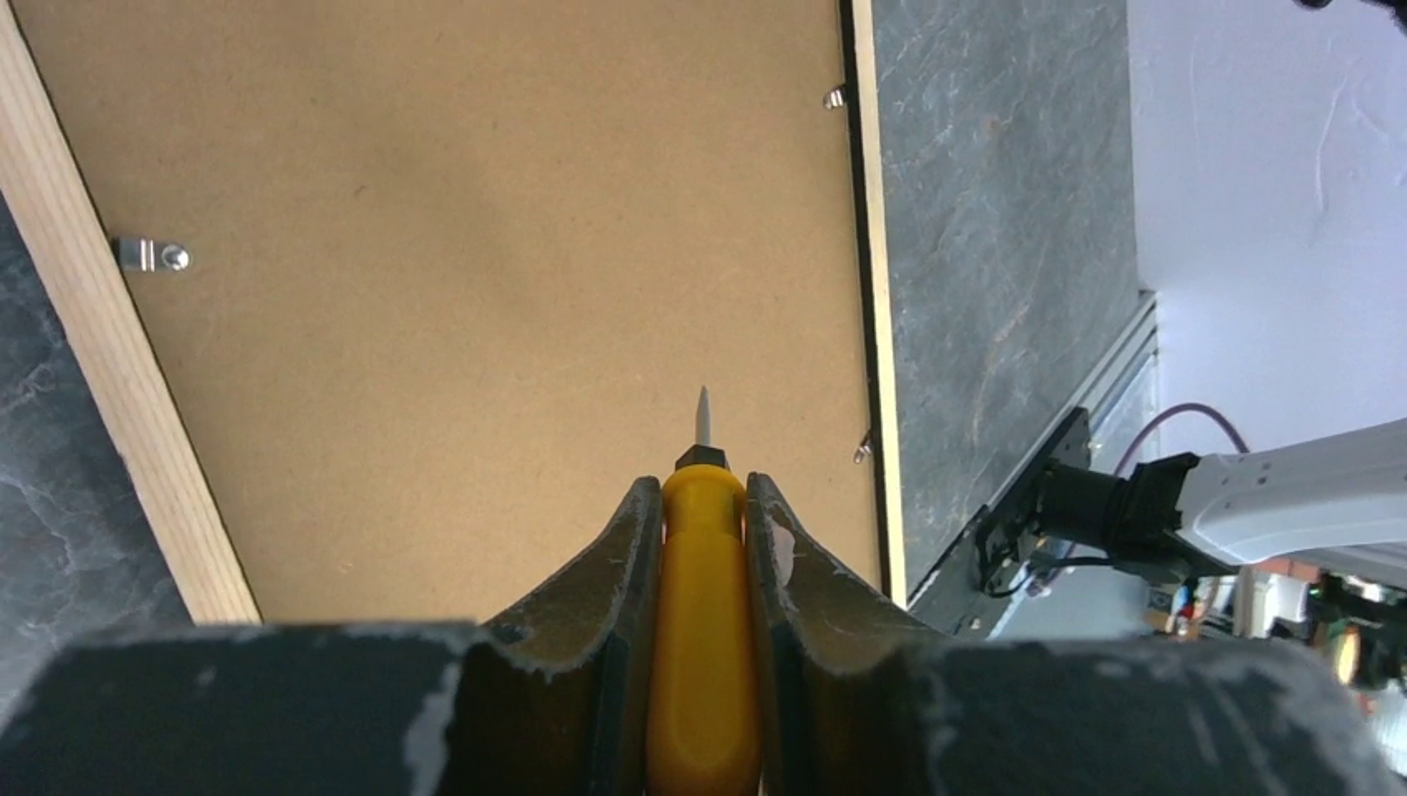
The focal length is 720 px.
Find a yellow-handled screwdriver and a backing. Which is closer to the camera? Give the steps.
Yellow-handled screwdriver: at (702, 630), depth: about 9.7 cm
Backing: at (465, 249), depth: about 24.4 cm
Comparison: 9.7 < 24.4
Answer: yellow-handled screwdriver
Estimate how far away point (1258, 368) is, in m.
0.733
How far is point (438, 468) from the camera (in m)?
0.251
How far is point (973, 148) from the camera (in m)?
0.473
